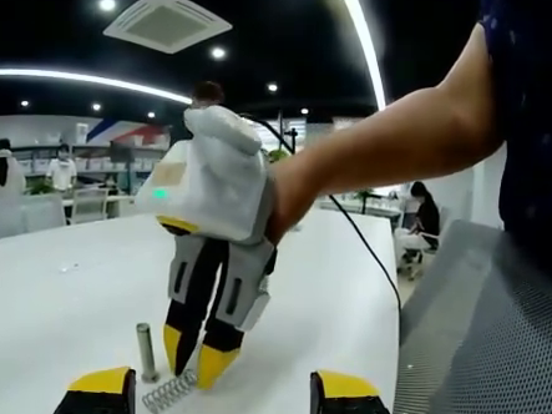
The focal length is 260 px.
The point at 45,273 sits 36.6 cm from the camera.
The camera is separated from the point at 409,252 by 317.8 cm.
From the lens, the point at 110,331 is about 23.8 cm away.
